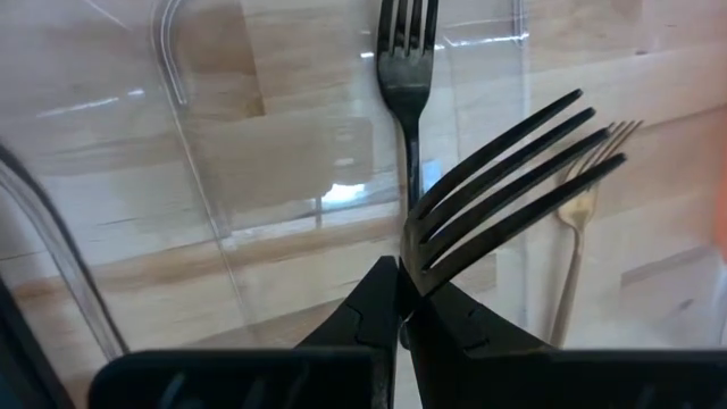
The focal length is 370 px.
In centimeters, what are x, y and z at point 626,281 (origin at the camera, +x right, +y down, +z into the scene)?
(16.9, 4.8, 23.7)

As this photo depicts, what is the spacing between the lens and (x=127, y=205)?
134mm

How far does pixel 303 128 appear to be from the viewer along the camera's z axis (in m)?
0.145

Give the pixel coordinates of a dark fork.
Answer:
(517, 188)

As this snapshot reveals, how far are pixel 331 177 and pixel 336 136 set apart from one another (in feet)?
0.056

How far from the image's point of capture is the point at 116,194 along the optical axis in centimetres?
13.2

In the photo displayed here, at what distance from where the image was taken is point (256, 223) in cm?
15.1

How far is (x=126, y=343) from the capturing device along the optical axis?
150mm

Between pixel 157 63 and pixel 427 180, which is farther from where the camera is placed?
pixel 427 180

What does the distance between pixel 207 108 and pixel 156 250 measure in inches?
2.32

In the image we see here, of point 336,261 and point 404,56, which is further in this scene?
point 336,261

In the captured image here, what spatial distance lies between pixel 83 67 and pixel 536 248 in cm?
21.5

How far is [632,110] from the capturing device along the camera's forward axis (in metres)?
0.194

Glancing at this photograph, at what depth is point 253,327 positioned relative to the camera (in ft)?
0.544

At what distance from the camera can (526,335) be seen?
0.062 meters

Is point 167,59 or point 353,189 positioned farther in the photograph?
point 353,189

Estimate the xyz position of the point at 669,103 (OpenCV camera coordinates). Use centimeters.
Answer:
(16.7, -5.7, 20.1)

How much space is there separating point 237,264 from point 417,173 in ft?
0.283
